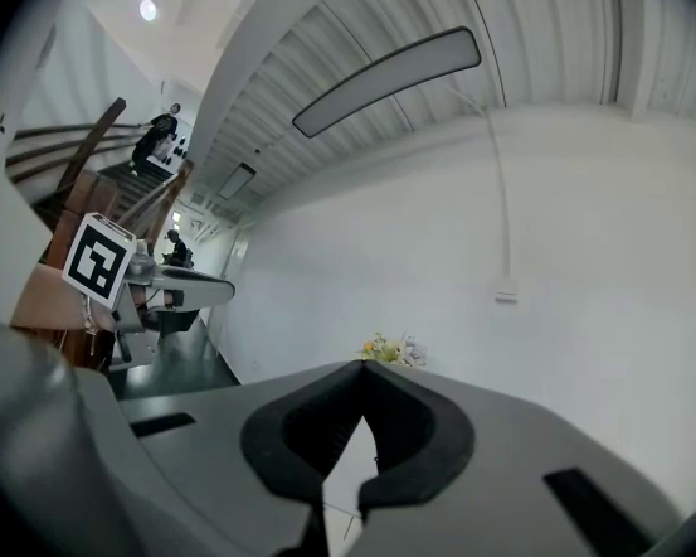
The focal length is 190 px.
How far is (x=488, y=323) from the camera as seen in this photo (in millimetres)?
653

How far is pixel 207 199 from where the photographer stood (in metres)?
3.22

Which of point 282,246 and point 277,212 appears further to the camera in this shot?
point 277,212

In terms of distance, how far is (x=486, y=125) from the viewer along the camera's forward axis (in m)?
0.85

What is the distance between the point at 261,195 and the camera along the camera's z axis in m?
3.07

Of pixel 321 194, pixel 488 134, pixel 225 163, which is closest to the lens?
pixel 488 134

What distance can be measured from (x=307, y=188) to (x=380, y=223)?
1.32 m

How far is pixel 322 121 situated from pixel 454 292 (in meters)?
1.34

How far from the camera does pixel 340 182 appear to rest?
167.6cm

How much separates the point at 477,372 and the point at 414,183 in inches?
44.56

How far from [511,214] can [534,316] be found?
1.590ft

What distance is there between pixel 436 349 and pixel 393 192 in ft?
3.37

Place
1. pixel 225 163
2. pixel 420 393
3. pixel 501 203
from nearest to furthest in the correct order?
pixel 420 393
pixel 501 203
pixel 225 163

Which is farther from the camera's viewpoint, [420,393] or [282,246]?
[282,246]

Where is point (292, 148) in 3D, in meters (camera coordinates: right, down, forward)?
(-0.641, -1.431, 1.820)

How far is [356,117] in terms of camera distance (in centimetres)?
130.2

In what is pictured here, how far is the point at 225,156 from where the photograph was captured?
212.8cm

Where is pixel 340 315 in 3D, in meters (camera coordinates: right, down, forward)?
(-0.049, 0.234, 1.188)

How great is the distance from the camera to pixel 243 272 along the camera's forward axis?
8.436ft

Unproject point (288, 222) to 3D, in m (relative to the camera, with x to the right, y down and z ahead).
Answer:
(-0.685, -0.636, 2.093)

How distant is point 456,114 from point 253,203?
131.41 inches

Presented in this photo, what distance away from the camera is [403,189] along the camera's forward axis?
116.0cm
